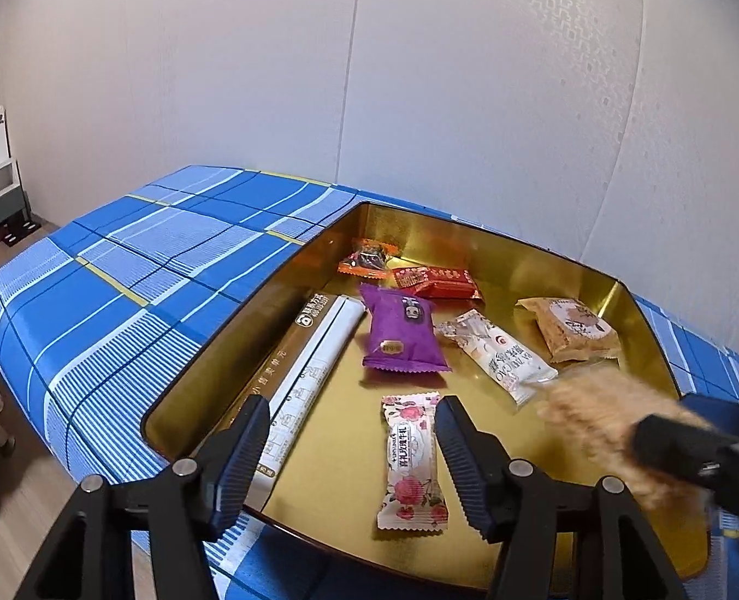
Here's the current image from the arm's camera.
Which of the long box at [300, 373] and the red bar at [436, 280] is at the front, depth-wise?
In the depth comparison of the long box at [300, 373] and the red bar at [436, 280], the closer one is the long box.
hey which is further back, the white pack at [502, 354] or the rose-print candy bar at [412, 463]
Between the white pack at [502, 354] and the rose-print candy bar at [412, 463], the one lying at greater depth is the white pack.
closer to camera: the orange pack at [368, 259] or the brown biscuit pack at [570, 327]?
Between the orange pack at [368, 259] and the brown biscuit pack at [570, 327], the one closer to the camera is the brown biscuit pack.
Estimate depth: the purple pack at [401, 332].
From where the picture was taken, the purple pack at [401, 332] is about 20.5 cm away.
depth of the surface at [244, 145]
From where the picture was taken, the surface at [244, 145] is about 52.3 cm away.
